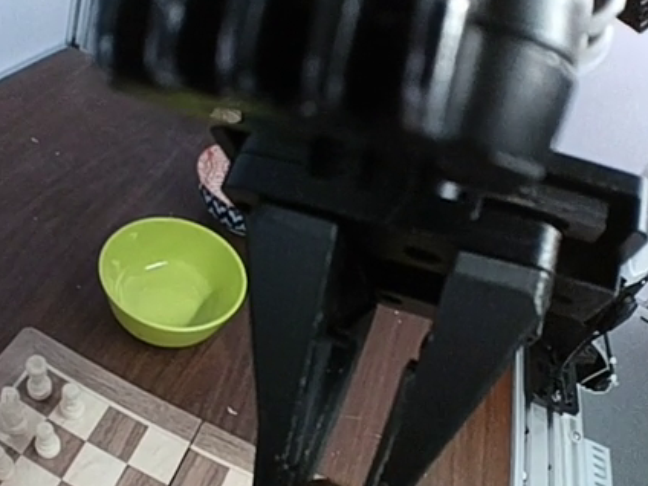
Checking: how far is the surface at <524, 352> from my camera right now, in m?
0.532 meters.
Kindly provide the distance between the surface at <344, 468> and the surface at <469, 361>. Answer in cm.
30.8 centimeters.
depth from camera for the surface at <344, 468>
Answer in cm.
36.1 centimeters.
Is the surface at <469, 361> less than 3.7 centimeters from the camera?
No.
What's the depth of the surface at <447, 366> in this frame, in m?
0.093 meters.
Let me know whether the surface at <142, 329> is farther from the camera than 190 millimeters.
Yes.
